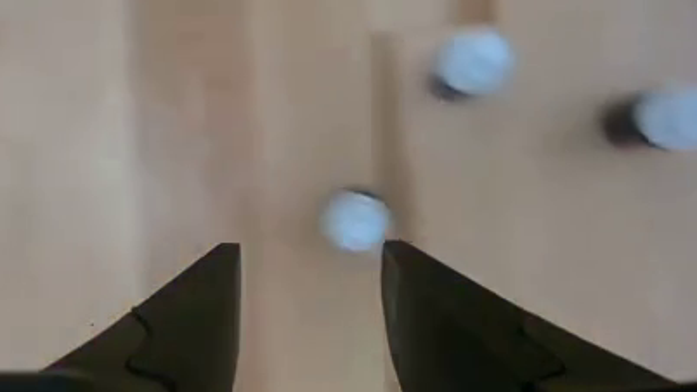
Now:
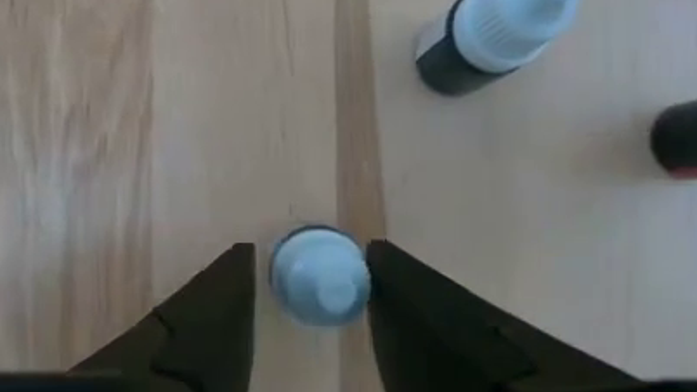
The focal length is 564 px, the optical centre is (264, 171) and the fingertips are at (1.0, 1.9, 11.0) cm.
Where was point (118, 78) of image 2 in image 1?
[231, 105]
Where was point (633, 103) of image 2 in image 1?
[589, 96]
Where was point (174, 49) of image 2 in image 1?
[266, 85]
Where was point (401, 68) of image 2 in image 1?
[420, 86]
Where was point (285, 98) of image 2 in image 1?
[340, 112]
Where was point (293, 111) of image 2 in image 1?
[346, 121]
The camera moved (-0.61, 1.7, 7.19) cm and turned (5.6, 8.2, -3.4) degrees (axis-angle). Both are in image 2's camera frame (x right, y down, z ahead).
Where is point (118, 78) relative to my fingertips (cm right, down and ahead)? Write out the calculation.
Match in image 1: (231, 105)
Lens distortion: small
Corrected for the turn = (231, 105) rotated by (-5.6, -8.2, 3.4) degrees = (152, 156)
Parallax in y = 156 - 78 = 78 px
Pixels from centre = 156 - 171 = -15 px
Depth = (focal length * move down - pixels from centre * move ahead) / parallax = (564 * 1.7 - (-15) * 7.19) / 78 = (958.8 - (-107.85)) / 78 = 1066.65 / 78 = 13.7 cm
Right of the camera = (x - centre x) * depth / focal length = (118 - 264) * 13.7 / 564 = -3.5 cm
Down from the camera = (y - centre y) * depth / focal length = (78 - 171) * 13.7 / 564 = -2.3 cm
Offset = (right, down, depth) - fingertips = (-3.5, -2.3, 13.7) - (1.0, 1.9, 11.0) = (-4.5, -4.2, 2.7) cm
Between the fingers? no
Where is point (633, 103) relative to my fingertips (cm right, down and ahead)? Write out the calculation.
Match in image 1: (589, 96)
Lens distortion: small
Corrected for the turn = (589, 96) rotated by (-5.6, -8.2, 3.4) degrees = (489, 170)
Parallax in x = 489 - 633 = -144 px
Pixels from centre = 489 - 264 = 225 px
Depth = (focal length * move right - pixels from centre * move ahead) / parallax = (564 * (-0.61) - 225 * 7.19) / (-144) = (-344.04 - 1617.75) / (-144) = -1961.79 / (-144) = 13.6 cm
Right of the camera = (x - centre x) * depth / focal length = (633 - 264) * 13.6 / 564 = 8.9 cm
Down from the camera = (y - centre y) * depth / focal length = (103 - 171) * 13.6 / 564 = -1.6 cm
Offset = (right, down, depth) - fingertips = (8.9, -1.6, 13.6) - (1.0, 1.9, 11.0) = (7.9, -3.5, 2.6) cm
Between the fingers? no
